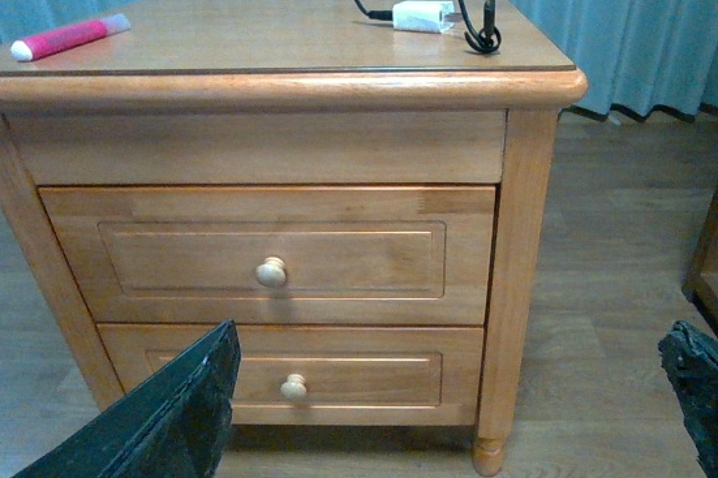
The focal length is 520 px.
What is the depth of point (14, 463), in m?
0.647
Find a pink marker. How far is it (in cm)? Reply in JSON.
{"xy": [37, 47], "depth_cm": 38.6}
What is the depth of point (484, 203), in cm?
41.1
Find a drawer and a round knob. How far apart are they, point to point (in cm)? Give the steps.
Drawer: pixel (369, 255), depth ≈ 44.1 cm
Round knob: pixel (271, 272), depth ≈ 42.8 cm
Difference across the image ≈ 8.1 cm
Depth difference = 44.1 − 42.8 = 1.3 cm
Total distance = √(difference across the image² + depth difference²) = √(8.1² + 1.3²) = 8.2 cm
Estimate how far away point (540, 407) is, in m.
0.710
